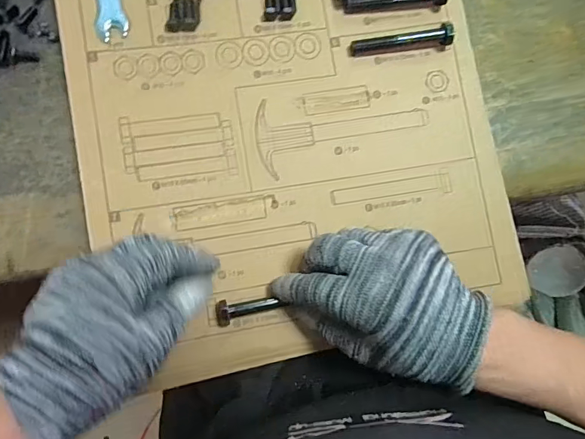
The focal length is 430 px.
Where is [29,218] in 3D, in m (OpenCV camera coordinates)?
(-0.199, -0.001, 0.314)

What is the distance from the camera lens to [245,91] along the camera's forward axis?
1.032 feet

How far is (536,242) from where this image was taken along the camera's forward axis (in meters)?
1.018

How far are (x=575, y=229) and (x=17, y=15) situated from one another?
106.0 centimetres

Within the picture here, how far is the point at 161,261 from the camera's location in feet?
0.777

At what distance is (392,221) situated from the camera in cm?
32.0

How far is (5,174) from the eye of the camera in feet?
1.027

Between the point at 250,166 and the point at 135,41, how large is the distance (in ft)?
0.404

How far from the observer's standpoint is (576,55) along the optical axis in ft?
1.260

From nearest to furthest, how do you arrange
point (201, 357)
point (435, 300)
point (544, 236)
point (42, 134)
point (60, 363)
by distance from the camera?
point (60, 363) → point (435, 300) → point (201, 357) → point (42, 134) → point (544, 236)

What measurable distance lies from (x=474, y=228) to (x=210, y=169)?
20.1 centimetres

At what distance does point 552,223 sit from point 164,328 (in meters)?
0.995

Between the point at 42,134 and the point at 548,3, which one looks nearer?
the point at 42,134

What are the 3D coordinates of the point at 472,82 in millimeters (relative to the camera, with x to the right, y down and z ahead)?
(136, -104, 331)

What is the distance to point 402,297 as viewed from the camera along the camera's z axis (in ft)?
0.779

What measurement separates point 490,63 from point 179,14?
10.13 inches

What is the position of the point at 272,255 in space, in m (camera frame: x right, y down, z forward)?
(-0.015, 0.026, 0.308)

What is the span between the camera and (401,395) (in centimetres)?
27.7

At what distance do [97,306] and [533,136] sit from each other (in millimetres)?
354

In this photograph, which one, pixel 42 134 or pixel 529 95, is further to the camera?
pixel 529 95

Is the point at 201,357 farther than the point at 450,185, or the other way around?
the point at 450,185

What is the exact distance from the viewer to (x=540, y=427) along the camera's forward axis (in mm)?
252

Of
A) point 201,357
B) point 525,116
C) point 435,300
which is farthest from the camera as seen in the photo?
point 525,116
